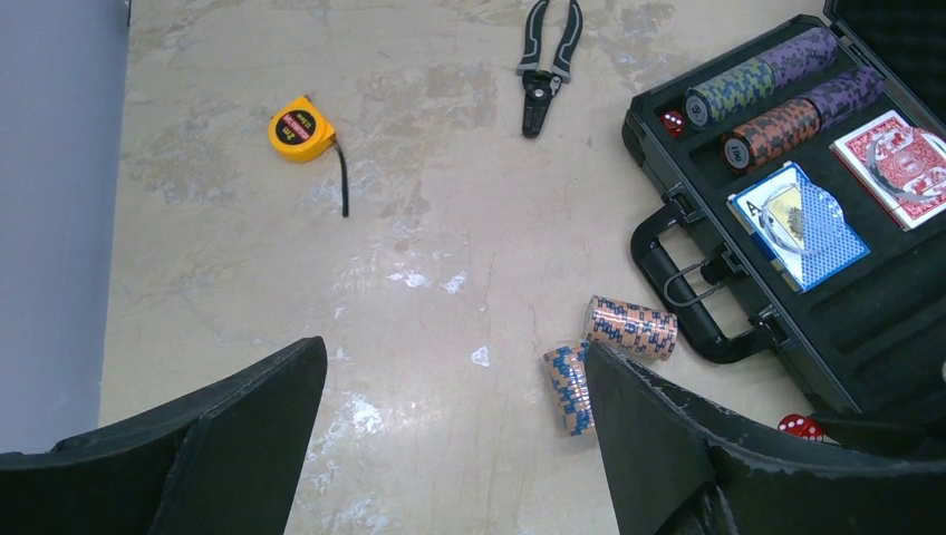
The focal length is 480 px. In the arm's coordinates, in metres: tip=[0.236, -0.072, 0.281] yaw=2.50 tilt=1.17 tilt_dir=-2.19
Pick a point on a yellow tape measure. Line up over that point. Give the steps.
Yellow tape measure: pixel (300, 128)
Where the gripper would land: (485, 404)
Offset right in the image ≈ -0.181 m
Offset up in the image ≈ 0.257 m
Image right, in the arm's axes = (cos(yaw), sin(yaw)) = (cos(2.50), sin(2.50)) = (-0.801, 0.598)
Image up, in the arm's axes = (-sin(yaw), cos(yaw)) = (-0.598, -0.801)
Move = offset right × image right + offset up × image up = -0.181 × (-0.801, 0.598) + 0.257 × (-0.598, -0.801) = (-0.009, -0.314) m
Target = tip + move = (0.236, -0.072) + (-0.009, -0.314) = (0.227, -0.386) m
Distance to move = √((-0.009)² + (-0.314)²) = 0.314 m
Lined up already (within 0.02 m)? 0.314 ≥ 0.02, so no
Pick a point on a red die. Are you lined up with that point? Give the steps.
Red die: pixel (672, 117)
Where the gripper would land: (485, 404)
Offset right in the image ≈ 0.167 m
Offset up in the image ≈ 0.243 m
Image right, in the arm's axes = (cos(yaw), sin(yaw)) = (cos(2.50), sin(2.50)) = (-0.801, 0.598)
Image up, in the arm's axes = (-sin(yaw), cos(yaw)) = (-0.598, -0.801)
Move = offset right × image right + offset up × image up = 0.167 × (-0.801, 0.598) + 0.243 × (-0.598, -0.801) = (-0.279, -0.095) m
Target = tip + move = (0.236, -0.072) + (-0.279, -0.095) = (-0.043, -0.167) m
Distance to move = √((-0.279)² + (-0.095)²) = 0.295 m
Lined up (within 0.02 m)? 0.295 ≥ 0.02, so no
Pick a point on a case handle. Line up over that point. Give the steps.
Case handle: pixel (724, 350)
Where the gripper would land: (485, 404)
Offset right in the image ≈ 0.195 m
Offset up in the image ≈ 0.042 m
Image right, in the arm's axes = (cos(yaw), sin(yaw)) = (cos(2.50), sin(2.50)) = (-0.801, 0.598)
Image up, in the arm's axes = (-sin(yaw), cos(yaw)) = (-0.598, -0.801)
Move = offset right × image right + offset up × image up = 0.195 × (-0.801, 0.598) + 0.042 × (-0.598, -0.801) = (-0.181, 0.083) m
Target = tip + move = (0.236, -0.072) + (-0.181, 0.083) = (0.055, 0.011) m
Distance to move = √((-0.181)² + 0.083²) = 0.199 m
Lined up already (within 0.02 m)? 0.199 ≥ 0.02, so no
